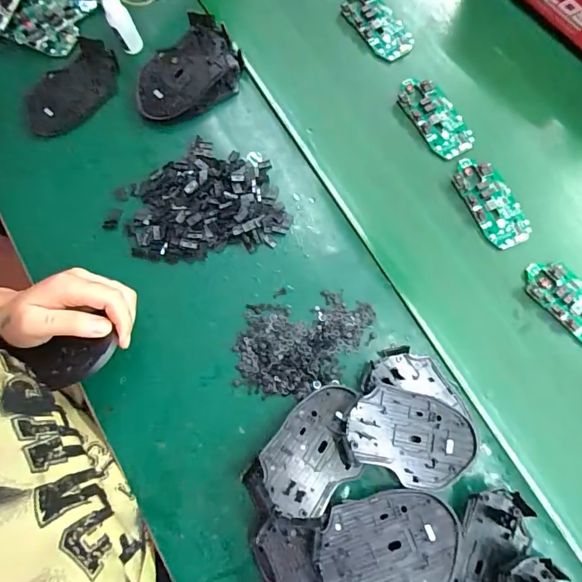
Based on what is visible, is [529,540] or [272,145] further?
[272,145]

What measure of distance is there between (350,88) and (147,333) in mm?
337

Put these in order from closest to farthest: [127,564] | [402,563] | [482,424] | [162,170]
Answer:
[127,564], [402,563], [482,424], [162,170]

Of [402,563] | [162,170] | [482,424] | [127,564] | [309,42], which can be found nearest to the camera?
[127,564]

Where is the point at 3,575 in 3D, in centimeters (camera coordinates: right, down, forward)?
(-14.8, 14.6, 21.7)

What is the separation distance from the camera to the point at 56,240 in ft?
1.454

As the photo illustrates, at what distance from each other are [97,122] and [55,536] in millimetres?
381

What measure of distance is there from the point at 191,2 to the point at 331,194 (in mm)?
274

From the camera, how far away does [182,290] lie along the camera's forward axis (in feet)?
1.351

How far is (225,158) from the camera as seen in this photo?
16.88 inches

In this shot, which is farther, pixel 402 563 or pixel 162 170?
pixel 162 170

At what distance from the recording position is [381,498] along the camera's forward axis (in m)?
0.350

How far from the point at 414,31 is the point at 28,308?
0.485 m

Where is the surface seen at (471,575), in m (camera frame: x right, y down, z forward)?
(0.144, 0.227, 0.335)

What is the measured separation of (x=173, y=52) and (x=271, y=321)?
0.299 meters

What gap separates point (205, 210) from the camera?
1.345 feet

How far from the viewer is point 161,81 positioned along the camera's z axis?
441 millimetres

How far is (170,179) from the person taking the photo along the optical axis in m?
0.423

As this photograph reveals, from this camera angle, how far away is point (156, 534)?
36.6 cm

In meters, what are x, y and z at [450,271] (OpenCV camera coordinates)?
(0.155, -0.019, 0.407)

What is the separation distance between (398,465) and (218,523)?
0.163 meters

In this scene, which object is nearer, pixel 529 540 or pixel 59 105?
pixel 529 540

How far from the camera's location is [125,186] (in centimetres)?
43.2
